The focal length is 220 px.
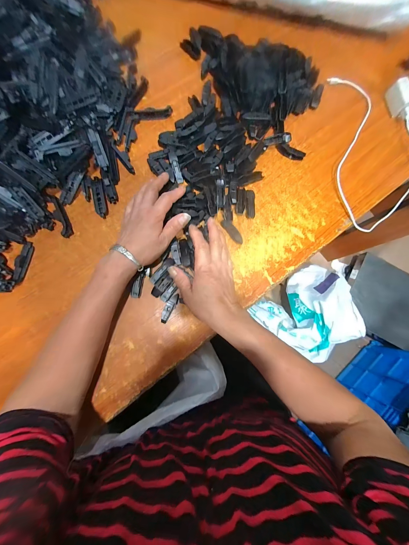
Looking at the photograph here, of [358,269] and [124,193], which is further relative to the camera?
[358,269]

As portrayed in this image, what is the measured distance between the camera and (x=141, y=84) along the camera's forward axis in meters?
0.433

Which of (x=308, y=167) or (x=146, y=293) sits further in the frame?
(x=308, y=167)

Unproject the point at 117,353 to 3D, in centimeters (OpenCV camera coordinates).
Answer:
(-14.2, 13.1, 35.9)

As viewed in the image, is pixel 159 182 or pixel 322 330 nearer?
pixel 159 182

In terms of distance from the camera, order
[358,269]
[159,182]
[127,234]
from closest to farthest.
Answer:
[127,234]
[159,182]
[358,269]

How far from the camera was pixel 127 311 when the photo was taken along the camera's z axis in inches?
14.54

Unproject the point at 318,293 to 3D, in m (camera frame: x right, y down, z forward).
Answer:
(0.419, 0.077, 0.813)

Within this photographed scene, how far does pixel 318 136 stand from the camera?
44.4cm

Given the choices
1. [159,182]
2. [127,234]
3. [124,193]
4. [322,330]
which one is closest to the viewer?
[127,234]

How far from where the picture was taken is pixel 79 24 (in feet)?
1.418

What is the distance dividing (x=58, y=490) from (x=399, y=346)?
117.1cm

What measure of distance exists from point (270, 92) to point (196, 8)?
10.93 inches

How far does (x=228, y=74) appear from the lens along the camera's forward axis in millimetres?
422

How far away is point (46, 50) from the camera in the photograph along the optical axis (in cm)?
33.0

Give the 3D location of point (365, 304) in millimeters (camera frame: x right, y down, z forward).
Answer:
(660, 131, 906)

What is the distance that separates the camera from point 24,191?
1.151 feet

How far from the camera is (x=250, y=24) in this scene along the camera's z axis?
0.496 meters

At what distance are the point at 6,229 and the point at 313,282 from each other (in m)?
0.921

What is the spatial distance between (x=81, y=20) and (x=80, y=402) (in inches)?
27.16

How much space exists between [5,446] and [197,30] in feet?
2.417

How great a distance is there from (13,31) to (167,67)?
24.9cm

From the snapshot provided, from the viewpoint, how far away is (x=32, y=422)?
24.3 cm
